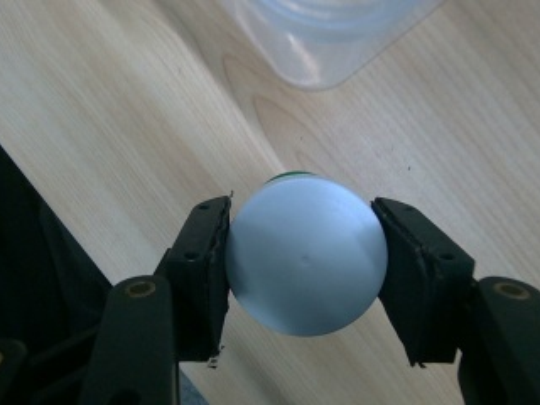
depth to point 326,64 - 20.0 centimetres
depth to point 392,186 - 20.2 centimetres
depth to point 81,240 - 21.3 centimetres
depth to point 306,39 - 19.9 centimetres
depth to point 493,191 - 19.9 centimetres
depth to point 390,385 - 20.9 centimetres
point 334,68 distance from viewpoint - 20.0 centimetres
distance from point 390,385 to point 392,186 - 11.4 centimetres
